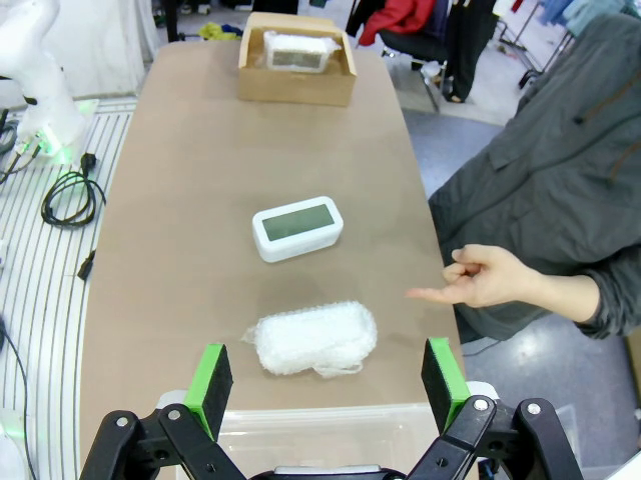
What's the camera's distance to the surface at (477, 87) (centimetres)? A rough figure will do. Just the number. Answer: 252
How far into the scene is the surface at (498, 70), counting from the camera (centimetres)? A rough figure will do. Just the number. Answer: 275
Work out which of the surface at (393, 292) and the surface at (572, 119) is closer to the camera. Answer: surface at (572, 119)
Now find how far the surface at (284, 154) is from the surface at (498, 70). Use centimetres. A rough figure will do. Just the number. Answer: 302
